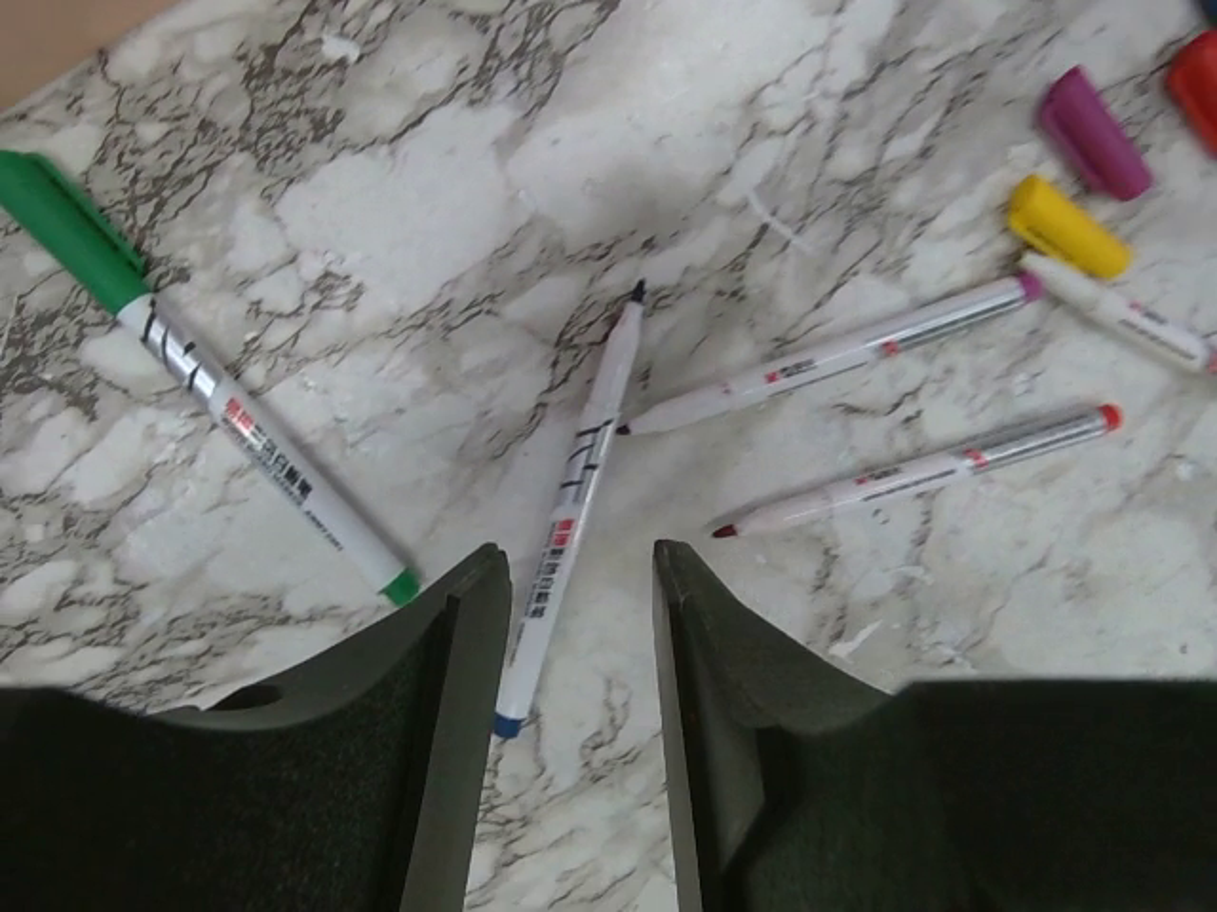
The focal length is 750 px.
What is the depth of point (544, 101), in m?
0.19
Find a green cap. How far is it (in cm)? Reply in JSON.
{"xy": [40, 198], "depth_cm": 16.7}
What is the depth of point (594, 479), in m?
0.20
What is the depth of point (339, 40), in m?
0.18
